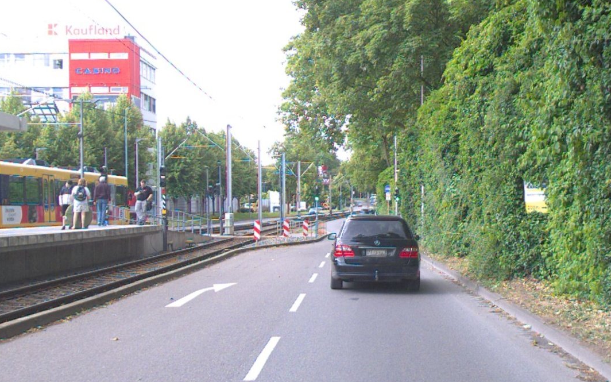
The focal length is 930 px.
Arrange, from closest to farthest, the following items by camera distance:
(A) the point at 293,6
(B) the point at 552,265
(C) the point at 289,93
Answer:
1. (B) the point at 552,265
2. (A) the point at 293,6
3. (C) the point at 289,93

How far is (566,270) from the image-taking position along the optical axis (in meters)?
13.9

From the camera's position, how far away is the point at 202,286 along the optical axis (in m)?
19.5

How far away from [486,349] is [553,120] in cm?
499

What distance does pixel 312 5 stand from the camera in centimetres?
3467

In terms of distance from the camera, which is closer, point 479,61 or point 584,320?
point 584,320

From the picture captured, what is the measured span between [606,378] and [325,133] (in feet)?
134

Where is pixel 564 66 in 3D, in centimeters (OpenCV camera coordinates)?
(332, -153, 1169)

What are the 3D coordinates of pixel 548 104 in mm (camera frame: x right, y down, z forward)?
(3775, -1290, 14163)

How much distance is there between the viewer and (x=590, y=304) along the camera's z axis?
1298cm

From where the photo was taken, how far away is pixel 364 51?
33007 millimetres

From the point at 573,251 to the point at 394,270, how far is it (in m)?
4.34

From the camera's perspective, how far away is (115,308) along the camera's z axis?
49.8ft

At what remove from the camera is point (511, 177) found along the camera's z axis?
17380 mm

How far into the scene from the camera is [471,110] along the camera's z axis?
62.5ft

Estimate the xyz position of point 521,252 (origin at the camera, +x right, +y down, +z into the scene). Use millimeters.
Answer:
(4056, 1102, 17204)

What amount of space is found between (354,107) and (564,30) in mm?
33655

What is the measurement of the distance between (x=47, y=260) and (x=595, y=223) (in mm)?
16290

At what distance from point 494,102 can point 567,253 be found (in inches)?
164

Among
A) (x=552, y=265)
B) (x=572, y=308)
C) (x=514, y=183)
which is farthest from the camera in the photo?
(x=514, y=183)

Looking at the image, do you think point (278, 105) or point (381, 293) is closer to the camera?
point (381, 293)

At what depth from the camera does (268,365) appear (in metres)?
9.57

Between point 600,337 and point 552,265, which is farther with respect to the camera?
point 552,265
